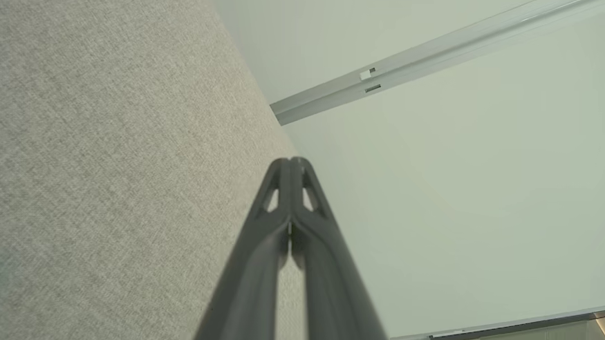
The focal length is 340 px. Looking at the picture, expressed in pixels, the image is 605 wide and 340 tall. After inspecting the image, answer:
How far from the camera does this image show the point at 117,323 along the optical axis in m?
0.155

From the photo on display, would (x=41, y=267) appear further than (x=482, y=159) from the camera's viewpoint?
No

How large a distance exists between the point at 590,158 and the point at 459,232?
1.083 feet

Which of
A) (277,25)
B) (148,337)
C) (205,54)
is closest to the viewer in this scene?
(148,337)

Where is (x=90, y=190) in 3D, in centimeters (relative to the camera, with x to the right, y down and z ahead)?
(-10.3, 1.0, 15.7)

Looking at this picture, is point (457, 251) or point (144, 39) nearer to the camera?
point (144, 39)

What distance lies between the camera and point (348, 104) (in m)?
0.726

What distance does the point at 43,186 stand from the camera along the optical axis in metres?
0.136

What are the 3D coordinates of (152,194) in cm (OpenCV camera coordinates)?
(-8.7, 1.5, 19.2)

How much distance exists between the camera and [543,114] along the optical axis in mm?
697

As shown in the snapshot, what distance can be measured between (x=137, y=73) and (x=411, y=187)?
0.747 m

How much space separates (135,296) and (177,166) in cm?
8.4

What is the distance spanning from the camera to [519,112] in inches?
27.55

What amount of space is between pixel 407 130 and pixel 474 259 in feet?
1.518

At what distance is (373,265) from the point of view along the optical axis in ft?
3.364

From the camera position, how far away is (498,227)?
88.7 centimetres

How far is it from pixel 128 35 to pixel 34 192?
122 mm

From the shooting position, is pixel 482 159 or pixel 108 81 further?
pixel 482 159

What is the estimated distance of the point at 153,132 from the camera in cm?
20.5

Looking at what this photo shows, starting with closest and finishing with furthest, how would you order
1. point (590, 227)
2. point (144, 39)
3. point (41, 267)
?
point (41, 267) < point (144, 39) < point (590, 227)

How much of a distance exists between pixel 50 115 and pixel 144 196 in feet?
0.209

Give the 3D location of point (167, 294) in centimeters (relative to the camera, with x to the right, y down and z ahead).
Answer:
(-7.4, 6.9, 18.5)

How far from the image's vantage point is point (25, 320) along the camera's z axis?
0.121m
